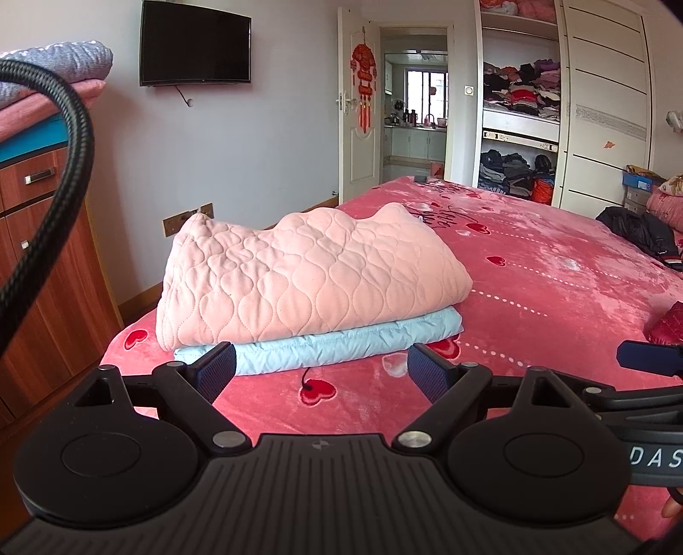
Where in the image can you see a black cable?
(77, 170)

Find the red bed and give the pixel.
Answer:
(555, 278)

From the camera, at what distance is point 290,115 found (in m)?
2.03

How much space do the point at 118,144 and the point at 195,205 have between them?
21.86 inches

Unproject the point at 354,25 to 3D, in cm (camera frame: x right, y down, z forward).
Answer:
(27.7, -217.6, 221.7)

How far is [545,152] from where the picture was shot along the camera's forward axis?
2095 mm

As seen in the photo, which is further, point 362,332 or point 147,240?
point 147,240

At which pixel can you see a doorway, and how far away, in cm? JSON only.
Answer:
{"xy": [414, 111], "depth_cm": 335.8}

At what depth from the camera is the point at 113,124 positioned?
1.05m

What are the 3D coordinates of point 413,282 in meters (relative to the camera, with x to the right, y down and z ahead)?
(0.131, 0.017, 0.452)

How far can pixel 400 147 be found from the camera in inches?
145.96

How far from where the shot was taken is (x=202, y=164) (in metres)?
1.54

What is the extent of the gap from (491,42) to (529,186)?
1.37m

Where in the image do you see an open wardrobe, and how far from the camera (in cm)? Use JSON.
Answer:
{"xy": [521, 128], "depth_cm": 204.3}

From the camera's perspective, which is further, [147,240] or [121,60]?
[147,240]

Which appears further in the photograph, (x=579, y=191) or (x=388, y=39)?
(x=388, y=39)

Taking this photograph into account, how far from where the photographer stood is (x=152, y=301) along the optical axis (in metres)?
1.45

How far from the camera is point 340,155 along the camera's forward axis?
2.57m

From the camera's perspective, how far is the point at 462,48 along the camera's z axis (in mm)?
2149

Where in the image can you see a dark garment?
(636, 231)

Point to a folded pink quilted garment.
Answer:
(307, 278)

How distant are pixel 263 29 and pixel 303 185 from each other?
1.19 meters

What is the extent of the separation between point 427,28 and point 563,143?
170.8 centimetres
